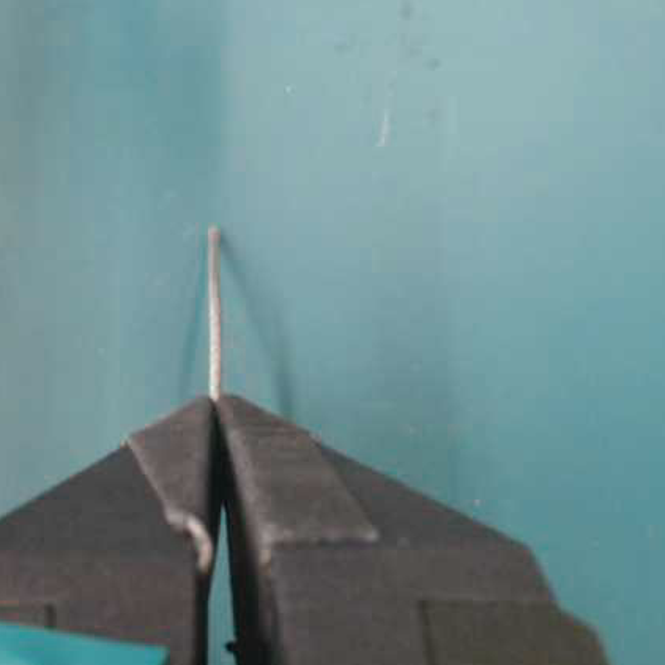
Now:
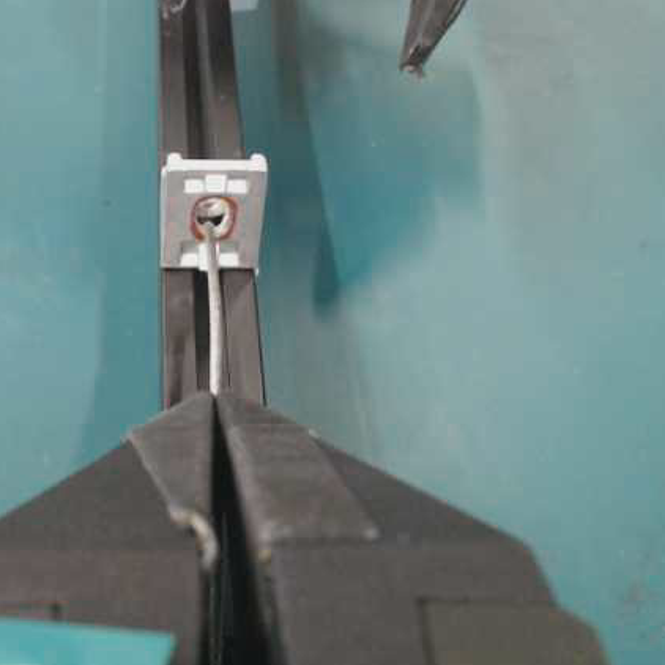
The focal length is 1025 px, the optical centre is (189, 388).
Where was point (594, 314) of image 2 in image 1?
[233, 145]
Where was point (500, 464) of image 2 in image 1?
[48, 349]
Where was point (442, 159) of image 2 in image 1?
out of view
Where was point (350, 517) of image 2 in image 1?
on the gripper
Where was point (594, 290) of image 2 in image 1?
[245, 110]
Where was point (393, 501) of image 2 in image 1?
on the gripper
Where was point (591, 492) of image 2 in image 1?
[146, 390]
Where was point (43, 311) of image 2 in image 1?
out of view
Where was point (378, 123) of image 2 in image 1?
out of view
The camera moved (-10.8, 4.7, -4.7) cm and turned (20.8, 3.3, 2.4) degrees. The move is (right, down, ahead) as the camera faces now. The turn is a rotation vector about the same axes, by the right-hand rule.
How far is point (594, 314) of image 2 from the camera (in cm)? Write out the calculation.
Match in image 1: (233, 145)
Lens distortion: small
Without the rotation = (233, 145) rotated by (-20.8, -3.3, -2.4) degrees = (171, 522)
Shift in x = 171 − 594 = -423 px
Pixels from centre = 171 − 189 = -18 px
Depth = (focal length × move right − pixels from centre × move ahead) / shift = (1025 × (-10.8) − (-18) × (-4.7)) / (-423) = (-11070 − 84.6) / (-423) = -11154.6 / (-423) = 26.4 cm
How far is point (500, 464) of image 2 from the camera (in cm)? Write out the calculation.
Match in image 1: (48, 349)
Lens distortion: small
Without the rotation = (48, 349) rotated by (-20.8, -3.3, -2.4) degrees = (-16, 743)
Shift in x = -16 − 500 = -516 px
Pixels from centre = -16 − 189 = -205 px
Depth = (focal length × move right − pixels from centre × move ahead) / shift = (1025 × (-10.8) − (-205) × (-4.7)) / (-516) = (-11070 − 963.5) / (-516) = -12033.5 / (-516) = 23.3 cm
